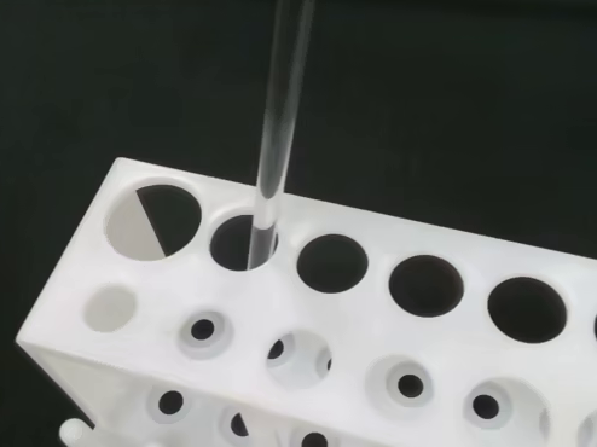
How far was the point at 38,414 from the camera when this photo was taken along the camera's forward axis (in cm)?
29.1

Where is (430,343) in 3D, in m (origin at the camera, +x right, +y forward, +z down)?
(0.036, 0.203, 0.033)

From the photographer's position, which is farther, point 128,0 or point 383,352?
point 128,0

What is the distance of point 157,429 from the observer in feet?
0.916

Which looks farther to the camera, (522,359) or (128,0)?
(128,0)

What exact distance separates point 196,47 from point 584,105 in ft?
0.649

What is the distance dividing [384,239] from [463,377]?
1.87 inches

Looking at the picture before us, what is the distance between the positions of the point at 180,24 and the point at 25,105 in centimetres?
9.3

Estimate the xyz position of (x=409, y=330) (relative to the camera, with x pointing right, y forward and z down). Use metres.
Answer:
(0.031, 0.206, 0.030)

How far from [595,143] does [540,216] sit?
0.163 feet

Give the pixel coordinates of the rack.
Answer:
(360,321)

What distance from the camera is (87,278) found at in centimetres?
22.3

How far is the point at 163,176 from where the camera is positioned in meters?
0.243

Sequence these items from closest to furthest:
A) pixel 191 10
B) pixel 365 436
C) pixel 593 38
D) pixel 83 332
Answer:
pixel 365 436
pixel 83 332
pixel 593 38
pixel 191 10

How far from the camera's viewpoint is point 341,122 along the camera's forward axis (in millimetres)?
361

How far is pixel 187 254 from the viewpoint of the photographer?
22.5 centimetres

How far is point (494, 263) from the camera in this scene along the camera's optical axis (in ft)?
0.707

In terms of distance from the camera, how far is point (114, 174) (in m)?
0.245
